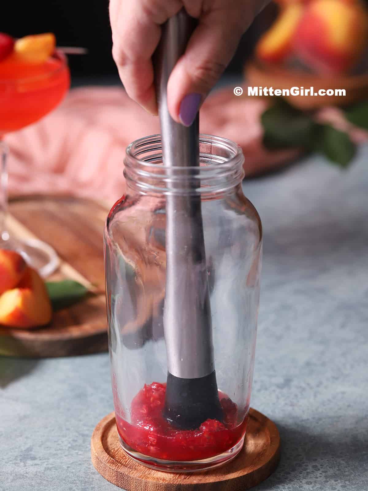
**does the stainless steel muddler handle at (183,254) sit further than 50 in away from the lens
(Y/N)**
N

**Work out how far the glass jar is from the camera's viewpoint.**
22.0 in

**Estimate the camera's range to the spot at pixel (362,374).**
26.6 in

**From this vantage point, how far off is the spot at pixel (42,412)?**
25.0 in

**Can you tell how far the spot at pixel (70,331) is from the camera?**
27.2 in

**Distance of the spot at pixel (277,360) from camera < 50 in? (Y/N)**
Y

**How far is the stainless steel muddler handle at (183,254) to the glass jar at (148,302)?**
1.5 in

